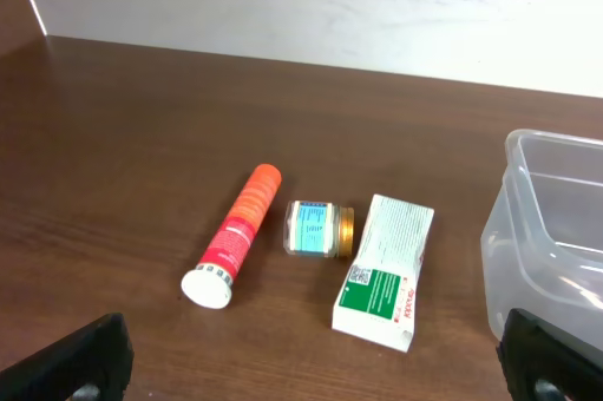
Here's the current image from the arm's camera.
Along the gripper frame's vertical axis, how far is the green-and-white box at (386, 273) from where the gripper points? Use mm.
Down 88 millimeters
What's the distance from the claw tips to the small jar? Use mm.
188 millimeters
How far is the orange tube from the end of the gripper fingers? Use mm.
200 millimeters
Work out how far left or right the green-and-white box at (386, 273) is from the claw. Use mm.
Right 45 millimeters
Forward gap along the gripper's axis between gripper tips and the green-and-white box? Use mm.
139 millimeters
